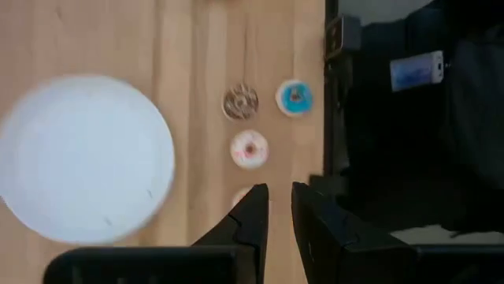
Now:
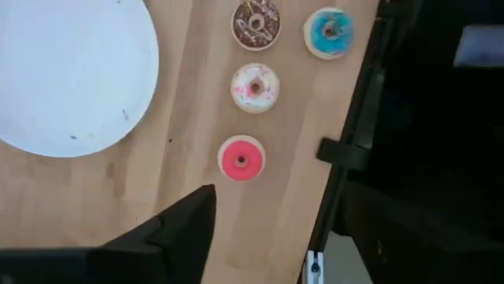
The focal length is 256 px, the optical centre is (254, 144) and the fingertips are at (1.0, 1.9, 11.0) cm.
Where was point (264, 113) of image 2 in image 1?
[261, 166]
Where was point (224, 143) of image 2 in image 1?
[233, 199]
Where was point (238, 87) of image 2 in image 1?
[237, 152]
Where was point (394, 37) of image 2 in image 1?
[341, 93]
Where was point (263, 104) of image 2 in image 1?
[259, 160]
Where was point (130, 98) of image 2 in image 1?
[152, 180]
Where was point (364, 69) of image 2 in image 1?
[326, 118]
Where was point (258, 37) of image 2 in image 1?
[244, 112]
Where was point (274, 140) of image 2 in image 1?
[273, 185]
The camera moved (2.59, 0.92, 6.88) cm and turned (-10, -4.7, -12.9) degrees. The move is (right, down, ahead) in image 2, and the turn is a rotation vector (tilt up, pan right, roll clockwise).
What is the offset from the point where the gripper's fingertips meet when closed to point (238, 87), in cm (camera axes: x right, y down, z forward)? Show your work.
In image 1: (237, 152)
Lens distortion: small
With the camera's turn undone = (237, 152) rotated by (10, 4.7, 12.9) degrees = (262, 106)
Shift in x = 262 - 238 = 24 px
Pixels from centre = 262 - 254 = 8 px
Depth = (focal length × move right - pixels from centre × move ahead) / shift = (256 × 2.59 - 8 × 6.88) / 24 = (663.04 - 55.04) / 24 = 608 / 24 = 25.3 cm
Right of the camera = (x - centre x) × depth / focal length = (238 - 254) × 25.3 / 256 = -1.6 cm
Down from the camera = (y - centre y) × depth / focal length = (87 - 144) × 25.3 / 256 = -5.6 cm
From the fingertips = (right, down, depth) - fingertips = (-1.6, -5.6, 25.3) - (1.0, 1.9, 11.0) = (-2.6, -7.5, 14.3) cm
Between the fingers? no
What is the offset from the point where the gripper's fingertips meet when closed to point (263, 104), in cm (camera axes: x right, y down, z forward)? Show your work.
In image 1: (259, 160)
Lens distortion: small
With the camera's turn undone = (259, 160) rotated by (10, 4.7, 12.9) degrees = (281, 119)
Shift in x = 281 - 263 = 18 px
Pixels from centre = 281 - 254 = 27 px
Depth = (focal length × move right - pixels from centre × move ahead) / shift = (256 × 2.59 - 27 × 6.88) / 18 = (663.04 - 185.76) / 18 = 477.28 / 18 = 26.5 cm
Right of the camera = (x - centre x) × depth / focal length = (263 - 254) × 26.5 / 256 = 0.9 cm
Down from the camera = (y - centre y) × depth / focal length = (104 - 144) × 26.5 / 256 = -4.1 cm
From the fingertips = (right, down, depth) - fingertips = (0.9, -4.1, 26.5) - (1.0, 1.9, 11.0) = (-0.1, -6.0, 15.5) cm
Between the fingers? no
